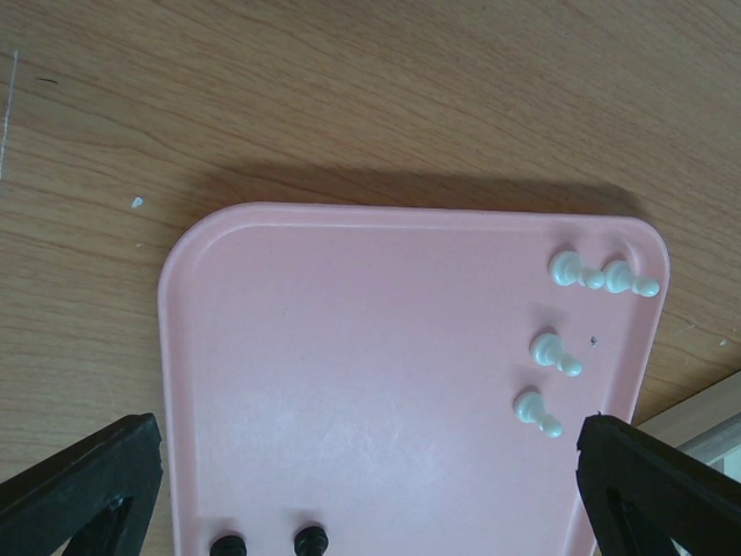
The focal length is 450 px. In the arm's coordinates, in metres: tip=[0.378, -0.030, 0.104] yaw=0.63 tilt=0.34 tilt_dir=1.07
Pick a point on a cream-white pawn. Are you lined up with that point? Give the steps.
Cream-white pawn: at (567, 269)
Spot straight below the gripper: (300, 306)
Gap right in the picture ≈ 0.117 m
Gap up in the picture ≈ 0.008 m
Picture right, in the arm's axes = (cos(yaw), sin(yaw)) = (cos(0.63), sin(0.63)) = (0.808, 0.589)
Picture up, in the arm's axes = (-sin(yaw), cos(yaw)) = (-0.589, 0.808)
Move = gap right × picture right + gap up × picture up = 0.117 × (0.808, 0.589) + 0.008 × (-0.589, 0.808) = (0.090, 0.075) m
Target = tip + move = (0.378, -0.030) + (0.090, 0.075) = (0.468, 0.045) m
Distance to move = √(0.090² + 0.075²) = 0.117 m
Lined up (within 0.02 m)? 0.117 ≥ 0.02, so no
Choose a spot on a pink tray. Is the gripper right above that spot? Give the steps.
Pink tray: at (349, 364)
Spot straight below the gripper: (300, 306)
Gap right in the picture ≈ 0.019 m
Gap up in the picture ≈ -0.028 m
Picture right, in the arm's axes = (cos(yaw), sin(yaw)) = (cos(0.63), sin(0.63)) = (0.808, 0.589)
Picture up, in the arm's axes = (-sin(yaw), cos(yaw)) = (-0.589, 0.808)
Move = gap right × picture right + gap up × picture up = 0.019 × (0.808, 0.589) + (-0.028) × (-0.589, 0.808) = (0.032, -0.011) m
Target = tip + move = (0.378, -0.030) + (0.032, -0.011) = (0.410, -0.041) m
Distance to move = √(0.032² + (-0.011)²) = 0.034 m
Lined up (within 0.02 m)? 0.034 ≥ 0.02, so no
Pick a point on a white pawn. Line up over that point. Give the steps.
White pawn: at (528, 405)
Spot straight below the gripper: (300, 306)
Gap right in the picture ≈ 0.107 m
Gap up in the picture ≈ -0.061 m
Picture right, in the arm's axes = (cos(yaw), sin(yaw)) = (cos(0.63), sin(0.63)) = (0.808, 0.589)
Picture up, in the arm's axes = (-sin(yaw), cos(yaw)) = (-0.589, 0.808)
Move = gap right × picture right + gap up × picture up = 0.107 × (0.808, 0.589) + (-0.061) × (-0.589, 0.808) = (0.122, 0.014) m
Target = tip + move = (0.378, -0.030) + (0.122, 0.014) = (0.500, -0.016) m
Distance to move = √(0.122² + 0.014²) = 0.123 m
Lined up to begin with (within 0.02 m)? 0.123 ≥ 0.02, so no
